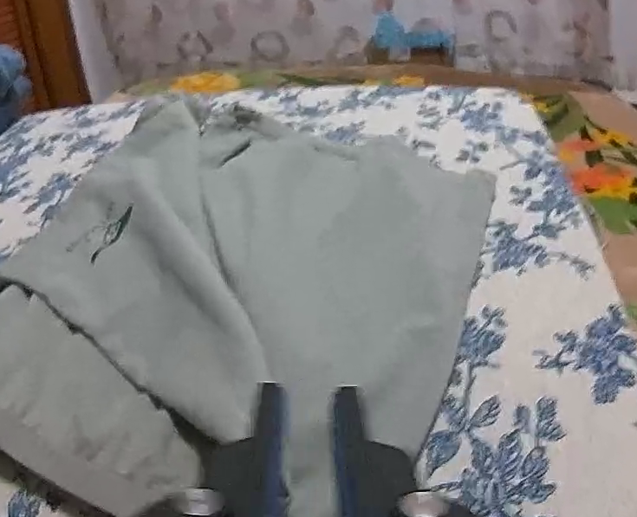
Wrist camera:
pixel (633, 164) observed depth (inches) ... 34.7
pixel (143, 249) observed depth (inches) ... 9.7
pixel (308, 386) observed depth (inches) ... 7.4
pixel (483, 100) observed depth (inches) ... 16.7
pixel (123, 192) observed depth (inches) ... 10.7
pixel (349, 138) observed depth (inches) ... 14.9
pixel (308, 386) to pixel (483, 100) dist (inches) ... 13.0
sensor-to-pixel (295, 125) distance (inches) ... 16.1
